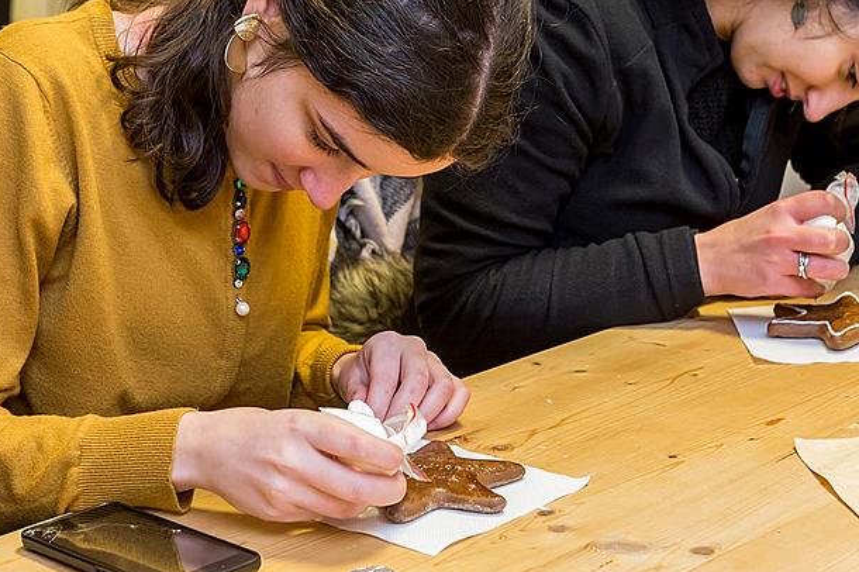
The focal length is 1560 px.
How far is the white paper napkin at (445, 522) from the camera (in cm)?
113.5
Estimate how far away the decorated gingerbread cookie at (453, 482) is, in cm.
116.7
